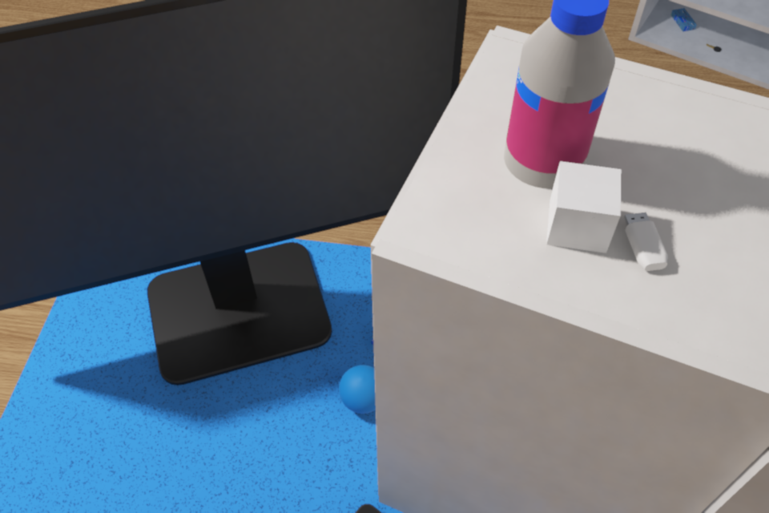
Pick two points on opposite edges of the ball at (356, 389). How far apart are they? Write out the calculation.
True size ≈ 5.2 cm
Edges: (356, 366), (357, 412)
Size in pixels = √((357 - 356)² + (412 - 366)²) = 46 px
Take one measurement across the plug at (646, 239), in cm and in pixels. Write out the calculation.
True size ≈ 1.9 cm
Edges: (631, 246), (658, 235)
Size in pixels = √((658 - 631)² + (246 - 235)²) = 29 px
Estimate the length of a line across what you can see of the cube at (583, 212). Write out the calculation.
True size ≈ 5.2 cm
Edges: (579, 248), (590, 165)
Size in pixels = √((590 - 579)² + (248 - 165)²) = 84 px
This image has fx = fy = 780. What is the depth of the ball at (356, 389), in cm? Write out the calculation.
Depth = focal length × true size / size in pixels = 780 × 5.2 / 46 = 88.2 cm
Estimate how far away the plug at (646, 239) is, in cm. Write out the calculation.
Depth = focal length × true size / size in pixels = 780 × 1.9 / 29 = 51.1 cm
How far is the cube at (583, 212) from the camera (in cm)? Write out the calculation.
Depth = focal length × true size / size in pixels = 780 × 5.2 / 84 = 48.3 cm
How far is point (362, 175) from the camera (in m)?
0.879
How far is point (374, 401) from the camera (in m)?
0.904
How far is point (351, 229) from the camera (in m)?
1.921
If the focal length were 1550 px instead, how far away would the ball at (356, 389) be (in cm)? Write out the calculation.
Depth = focal length × true size / size in pixels = 1550 × 5.2 / 46 = 175.2 cm
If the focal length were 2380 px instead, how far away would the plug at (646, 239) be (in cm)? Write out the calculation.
Depth = focal length × true size / size in pixels = 2380 × 1.9 / 29 = 155.9 cm
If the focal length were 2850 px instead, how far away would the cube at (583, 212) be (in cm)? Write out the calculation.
Depth = focal length × true size / size in pixels = 2850 × 5.2 / 84 = 176.4 cm
